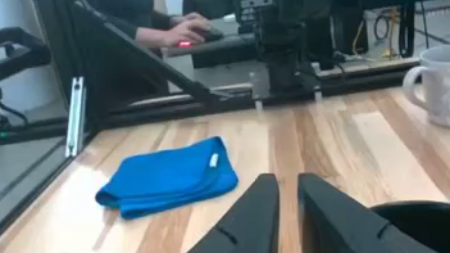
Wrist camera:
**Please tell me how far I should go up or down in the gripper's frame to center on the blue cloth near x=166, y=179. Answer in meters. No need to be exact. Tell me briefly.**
It's 0.20m down.

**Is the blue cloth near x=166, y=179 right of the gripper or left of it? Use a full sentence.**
With the gripper as reference, the blue cloth near x=166, y=179 sits to the left.

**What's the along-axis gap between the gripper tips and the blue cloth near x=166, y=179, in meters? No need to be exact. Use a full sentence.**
In the gripper's forward direction, the gap from the tips to the blue cloth near x=166, y=179 measures 0.37m.

